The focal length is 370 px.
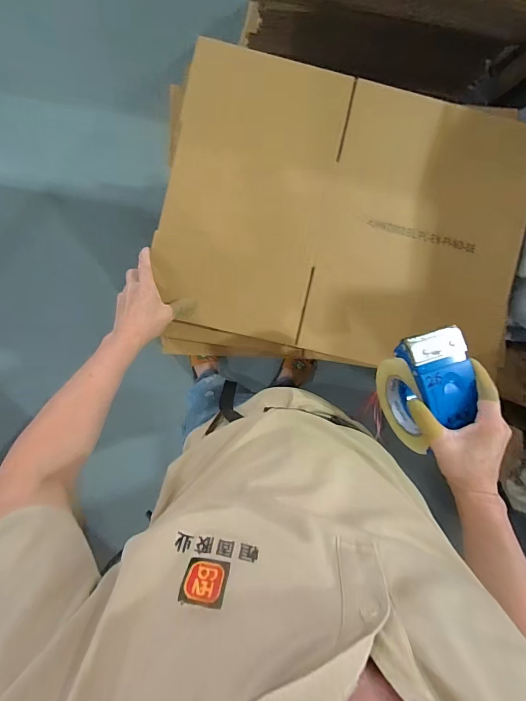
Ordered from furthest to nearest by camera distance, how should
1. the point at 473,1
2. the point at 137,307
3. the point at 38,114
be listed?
the point at 38,114 > the point at 473,1 > the point at 137,307

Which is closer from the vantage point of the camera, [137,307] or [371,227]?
[137,307]

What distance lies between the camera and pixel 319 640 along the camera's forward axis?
0.212 m

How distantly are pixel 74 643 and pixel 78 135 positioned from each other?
1888mm

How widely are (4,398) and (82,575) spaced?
1.517m

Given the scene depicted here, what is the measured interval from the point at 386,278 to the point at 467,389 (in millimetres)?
252

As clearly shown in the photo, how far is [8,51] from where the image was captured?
1.250 meters

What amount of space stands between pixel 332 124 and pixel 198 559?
2.123ft

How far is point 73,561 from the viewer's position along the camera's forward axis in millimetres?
287

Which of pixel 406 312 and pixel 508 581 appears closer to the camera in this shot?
pixel 508 581

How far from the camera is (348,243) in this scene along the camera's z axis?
0.631 m

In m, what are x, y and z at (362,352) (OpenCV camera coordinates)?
(0.167, -0.004, 0.651)

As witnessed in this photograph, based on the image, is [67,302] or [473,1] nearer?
[473,1]

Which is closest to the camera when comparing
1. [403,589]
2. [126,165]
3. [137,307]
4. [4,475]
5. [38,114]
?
[403,589]

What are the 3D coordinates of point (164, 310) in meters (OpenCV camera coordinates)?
(-0.152, -0.065, 0.551)

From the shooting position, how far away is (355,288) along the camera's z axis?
643 mm

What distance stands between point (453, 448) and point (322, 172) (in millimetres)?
454

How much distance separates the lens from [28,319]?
140.9cm

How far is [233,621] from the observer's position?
0.217 metres

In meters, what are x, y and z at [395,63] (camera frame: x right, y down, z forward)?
(0.329, -0.716, 0.863)

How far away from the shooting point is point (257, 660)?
20.1cm

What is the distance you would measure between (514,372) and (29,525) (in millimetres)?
1250

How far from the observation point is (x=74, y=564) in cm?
28.5
